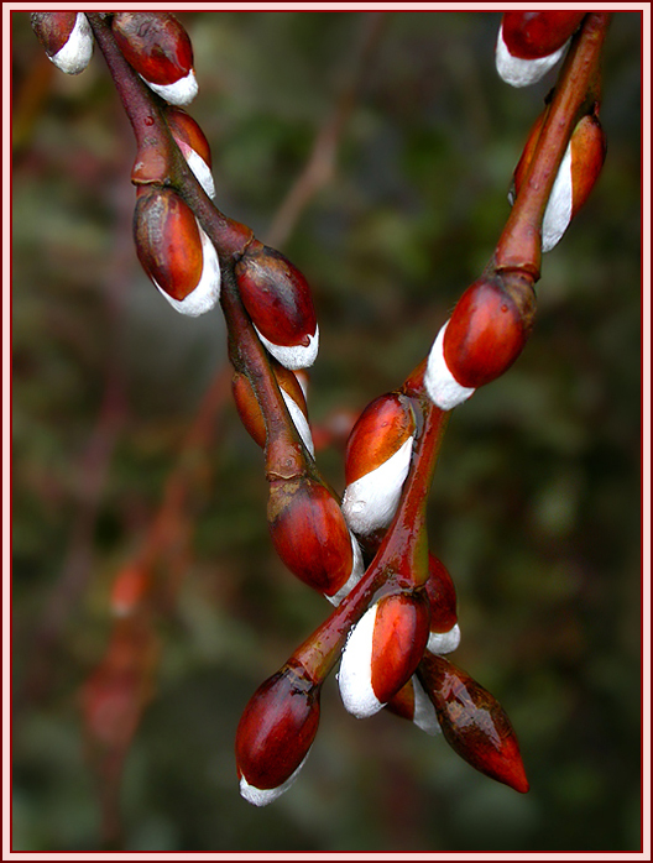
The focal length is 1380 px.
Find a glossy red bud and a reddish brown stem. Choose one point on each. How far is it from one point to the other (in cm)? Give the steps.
Glossy red bud: pixel (276, 733), depth ≈ 11.2 cm
Reddish brown stem: pixel (219, 235), depth ≈ 12.1 cm
Offset in the image plane ≈ 4.2 cm
Depth offset = 12.1 - 11.2 = 0.9 cm
Straight-line distance = √(offset in the image plane² + depth offset²) = √(4.2² + 0.9²) = 4.3 cm
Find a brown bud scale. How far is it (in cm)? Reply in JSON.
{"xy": [168, 241], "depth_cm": 11.7}
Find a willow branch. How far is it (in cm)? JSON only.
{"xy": [550, 148], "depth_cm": 11.8}
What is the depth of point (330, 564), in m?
0.12
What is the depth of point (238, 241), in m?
0.12
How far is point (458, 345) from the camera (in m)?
0.11
